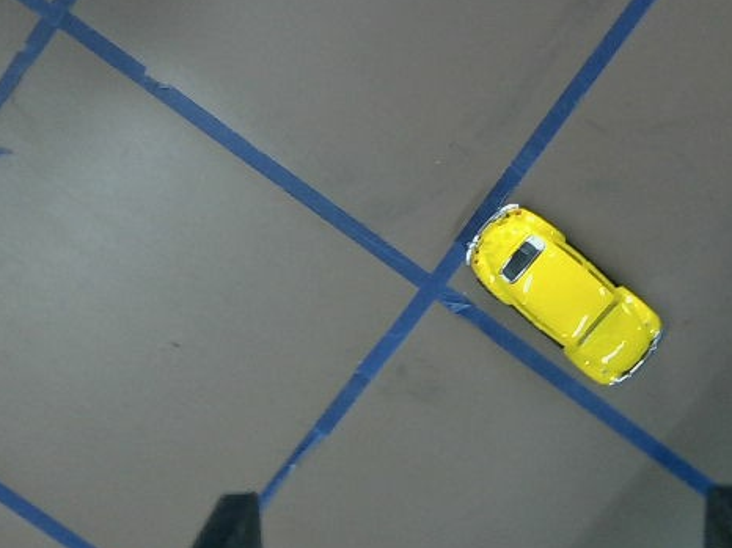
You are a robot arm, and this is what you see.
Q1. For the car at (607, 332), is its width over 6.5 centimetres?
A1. no

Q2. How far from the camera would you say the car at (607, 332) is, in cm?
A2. 37.4 centimetres

